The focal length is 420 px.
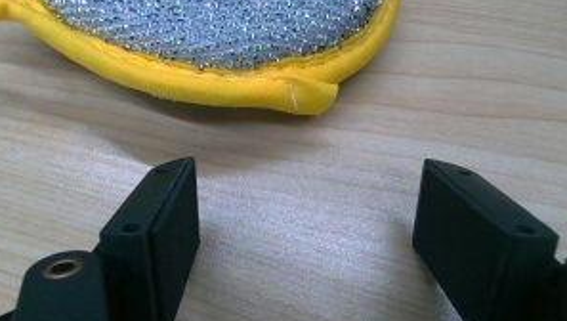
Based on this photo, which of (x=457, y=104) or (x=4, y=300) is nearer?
(x=4, y=300)

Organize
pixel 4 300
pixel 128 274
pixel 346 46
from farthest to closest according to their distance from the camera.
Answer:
pixel 346 46 > pixel 4 300 > pixel 128 274

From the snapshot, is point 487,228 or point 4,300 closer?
point 487,228

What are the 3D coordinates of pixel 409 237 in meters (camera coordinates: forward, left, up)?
(0.107, -0.033, -0.020)

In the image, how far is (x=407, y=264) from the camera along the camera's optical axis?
0.104 meters

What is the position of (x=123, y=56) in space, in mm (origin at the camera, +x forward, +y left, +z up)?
(109, 42, 27)

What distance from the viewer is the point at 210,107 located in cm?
12.6

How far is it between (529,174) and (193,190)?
0.093m

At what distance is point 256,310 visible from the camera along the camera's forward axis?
97 millimetres

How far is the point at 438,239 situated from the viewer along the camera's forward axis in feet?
0.273

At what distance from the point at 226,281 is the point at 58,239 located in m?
0.045

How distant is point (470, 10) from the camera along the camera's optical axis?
0.502 feet

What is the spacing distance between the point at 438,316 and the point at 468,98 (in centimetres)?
6.9

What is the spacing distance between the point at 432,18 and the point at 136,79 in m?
0.105

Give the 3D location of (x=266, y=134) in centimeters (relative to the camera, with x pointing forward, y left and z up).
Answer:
(12.2, 0.5, 0.7)

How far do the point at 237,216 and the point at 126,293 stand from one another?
0.046 m

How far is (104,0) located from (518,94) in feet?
0.415

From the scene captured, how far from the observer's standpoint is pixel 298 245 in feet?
0.345

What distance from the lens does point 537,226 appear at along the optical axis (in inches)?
2.59

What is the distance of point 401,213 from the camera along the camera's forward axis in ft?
0.364

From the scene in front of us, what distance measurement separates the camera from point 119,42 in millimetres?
109

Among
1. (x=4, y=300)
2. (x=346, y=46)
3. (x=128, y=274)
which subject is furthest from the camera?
(x=346, y=46)
